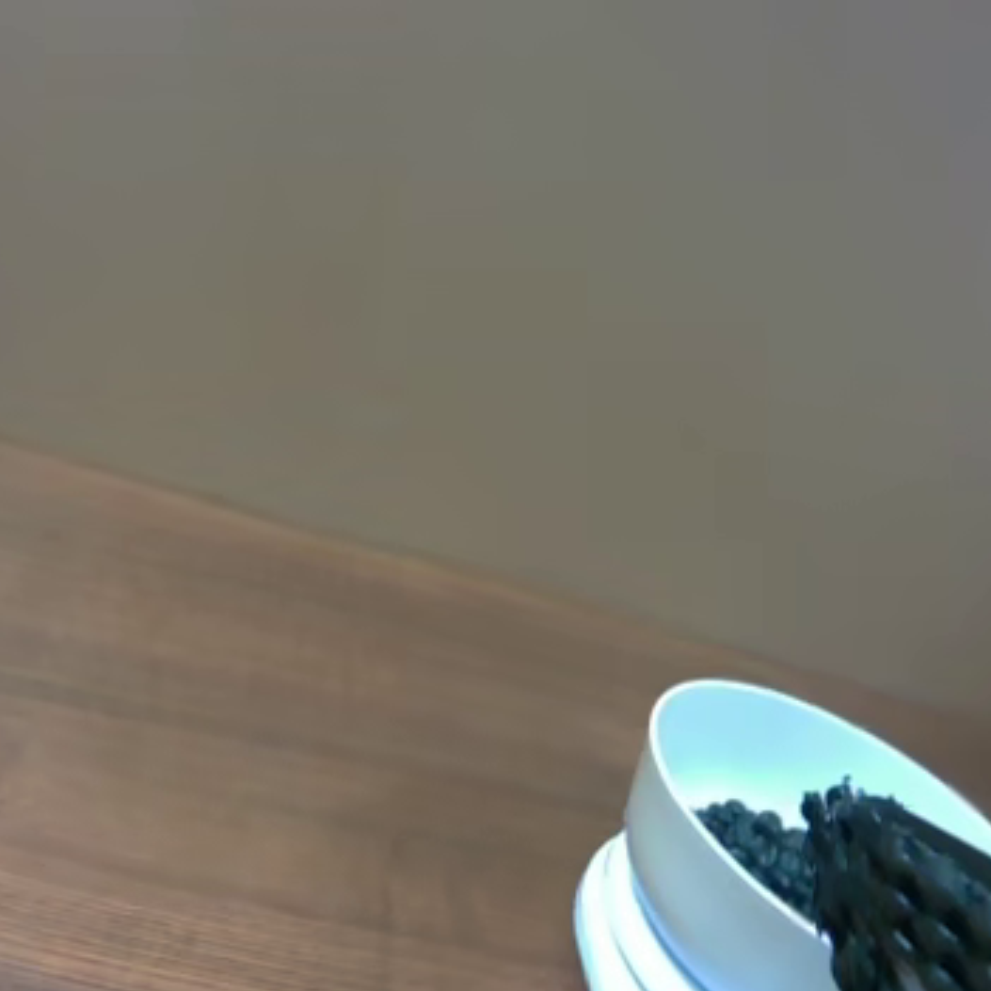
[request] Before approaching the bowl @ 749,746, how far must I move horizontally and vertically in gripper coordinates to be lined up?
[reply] right: 6.2 inches, down: 8.4 inches
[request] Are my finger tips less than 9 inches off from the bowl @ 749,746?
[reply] nope
